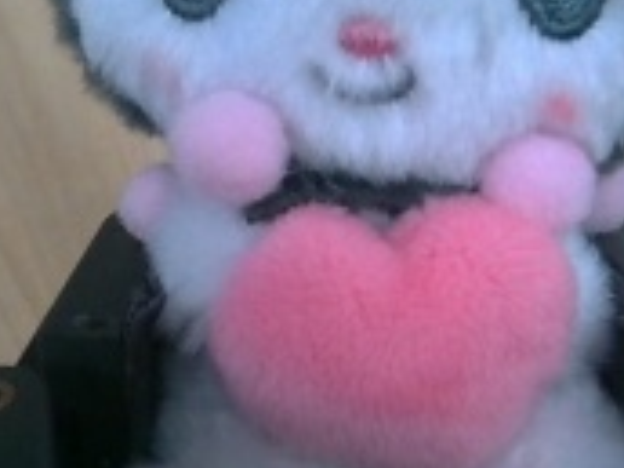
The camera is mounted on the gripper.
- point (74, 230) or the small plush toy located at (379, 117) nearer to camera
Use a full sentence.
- From the camera's viewpoint, the closer of point (74, 230) and the small plush toy located at (379, 117) is the small plush toy located at (379, 117).
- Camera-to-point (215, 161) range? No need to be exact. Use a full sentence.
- The range from the camera to point (215, 161) is 74 mm.
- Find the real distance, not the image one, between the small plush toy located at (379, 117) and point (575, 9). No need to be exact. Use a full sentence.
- A string stretched from the small plush toy located at (379, 117) to point (575, 9) would measure 20 mm.
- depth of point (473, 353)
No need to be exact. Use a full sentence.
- The distance from the camera to point (473, 353) is 69 mm.
